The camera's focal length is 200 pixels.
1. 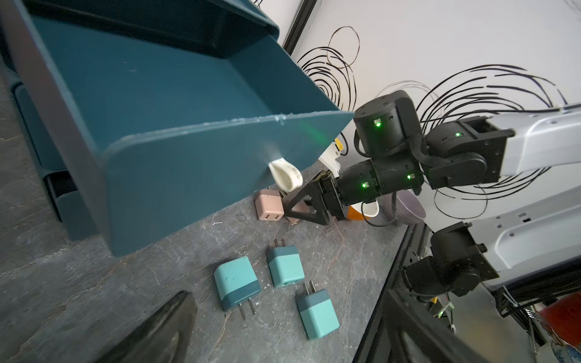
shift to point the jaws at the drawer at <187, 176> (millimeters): left by 40, then up by 54
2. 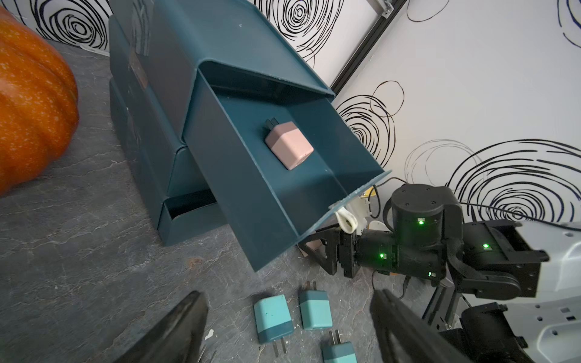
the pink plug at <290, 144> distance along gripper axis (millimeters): 162
